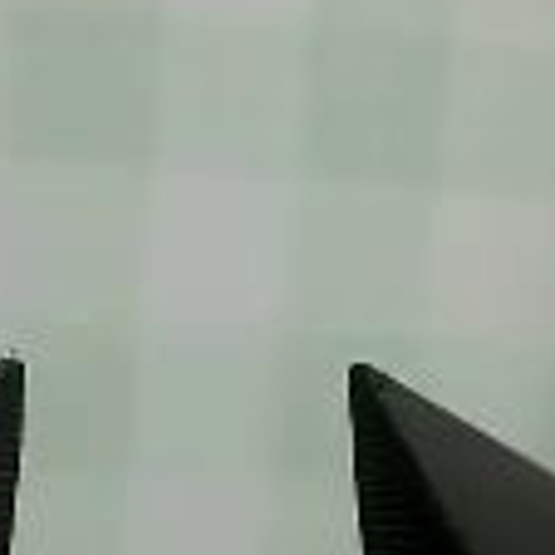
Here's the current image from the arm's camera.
### How far is pixel (149, 22) from me, looking through this camera?
11.5 in

### what depth is pixel (203, 189) at
11.9 in

### What is the depth value of pixel (459, 380)?
12.9 in

### Check: pixel (459, 213) nearer than 20 in to camera? Reply YES or NO.
YES

